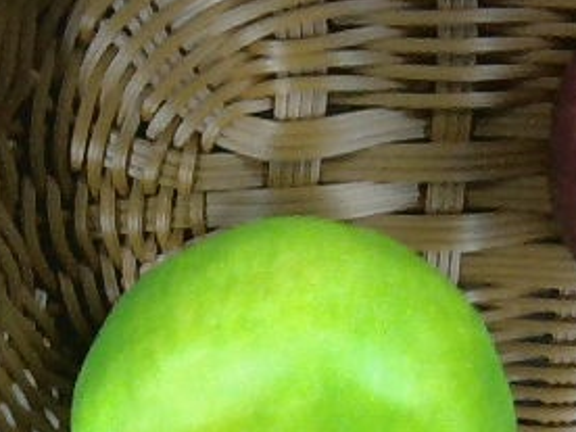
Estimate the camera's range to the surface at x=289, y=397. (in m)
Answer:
0.145
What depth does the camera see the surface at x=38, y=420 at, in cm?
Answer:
20.6
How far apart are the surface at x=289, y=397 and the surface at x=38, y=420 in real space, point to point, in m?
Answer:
0.083
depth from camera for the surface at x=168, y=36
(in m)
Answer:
0.199
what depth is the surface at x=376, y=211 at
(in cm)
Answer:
21.4
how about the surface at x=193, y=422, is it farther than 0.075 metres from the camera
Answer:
Yes
